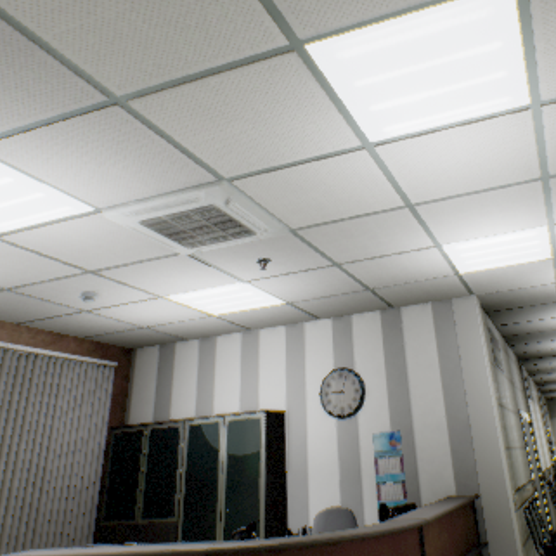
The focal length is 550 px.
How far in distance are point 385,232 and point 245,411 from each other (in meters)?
3.35

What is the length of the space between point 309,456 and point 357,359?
1.25 m

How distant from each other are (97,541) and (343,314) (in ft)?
13.4

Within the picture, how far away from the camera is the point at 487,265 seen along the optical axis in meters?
5.54

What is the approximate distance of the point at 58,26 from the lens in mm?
2331

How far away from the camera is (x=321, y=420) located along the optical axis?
720 cm

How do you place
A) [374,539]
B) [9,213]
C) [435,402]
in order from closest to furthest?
1. [374,539]
2. [9,213]
3. [435,402]

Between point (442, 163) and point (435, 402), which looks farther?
point (435, 402)

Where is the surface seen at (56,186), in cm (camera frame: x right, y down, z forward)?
(-140, -62, 375)

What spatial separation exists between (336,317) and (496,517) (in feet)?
9.28

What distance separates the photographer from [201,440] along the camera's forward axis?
23.8 ft

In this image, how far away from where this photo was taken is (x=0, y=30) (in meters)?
2.36

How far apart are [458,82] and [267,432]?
5190mm

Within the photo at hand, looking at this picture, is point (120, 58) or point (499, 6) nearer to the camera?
point (499, 6)

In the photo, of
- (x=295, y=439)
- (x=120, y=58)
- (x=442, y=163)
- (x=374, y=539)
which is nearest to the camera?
(x=120, y=58)

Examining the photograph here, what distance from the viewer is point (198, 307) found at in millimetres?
6710

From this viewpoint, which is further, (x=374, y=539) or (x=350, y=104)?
(x=374, y=539)

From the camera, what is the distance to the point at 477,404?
633 cm

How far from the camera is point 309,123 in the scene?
3019 mm

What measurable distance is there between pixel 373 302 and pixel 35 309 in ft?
12.2

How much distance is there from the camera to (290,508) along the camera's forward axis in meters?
7.12

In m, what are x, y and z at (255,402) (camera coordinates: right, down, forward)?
(-0.23, 1.53, 7.68)

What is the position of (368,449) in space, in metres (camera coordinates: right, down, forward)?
(1.10, 1.94, 6.84)
